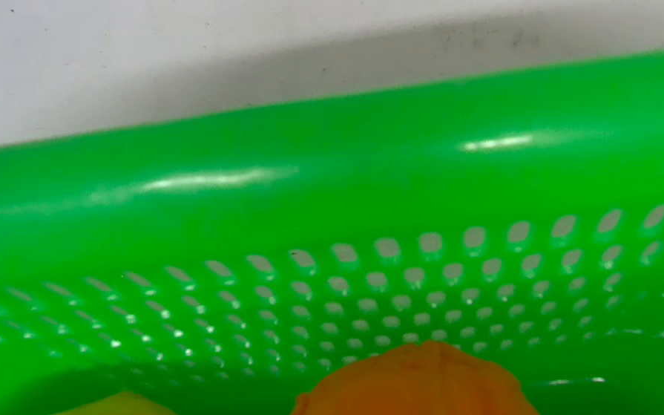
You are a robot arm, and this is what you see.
how about pixel column 387, row 318, is it farther than 5 cm from the camera yes
camera-to-pixel column 12, row 41 minus camera-to-pixel column 94, row 355? The gap is 10.8 cm.
What depth would a depth sensor at the camera report for pixel column 540, row 219? That's 7.6 cm.
